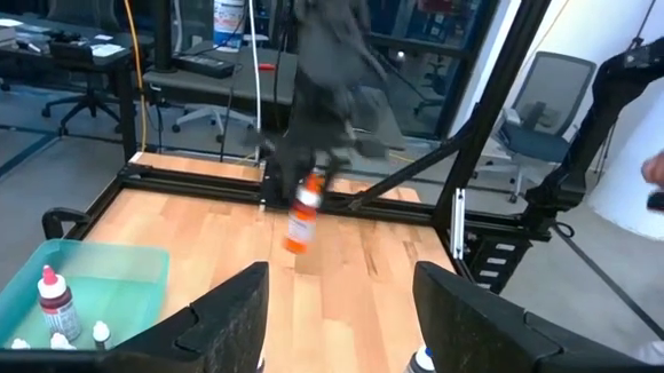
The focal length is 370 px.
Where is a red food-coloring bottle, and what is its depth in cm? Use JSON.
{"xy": [54, 292], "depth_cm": 44.8}
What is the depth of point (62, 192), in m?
2.152
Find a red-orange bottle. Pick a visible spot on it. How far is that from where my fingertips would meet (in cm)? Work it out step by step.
Where the fingertips would meet: pixel (335, 274), depth ≈ 11.0 cm
Red-orange bottle: pixel (303, 209), depth ≈ 48.4 cm
Forward = object depth − fingertip depth = 48.4 − 11.0 = 37.4 cm
Right of the fingertips ≈ -0.6 cm
Down from the fingertips ≈ -1.8 cm
Total distance = √(forward² + right² + down²) = √(37.4² + (-0.6)² + (-1.8)²) = 37.4 cm
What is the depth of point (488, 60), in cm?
322.7
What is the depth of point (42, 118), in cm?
291.2
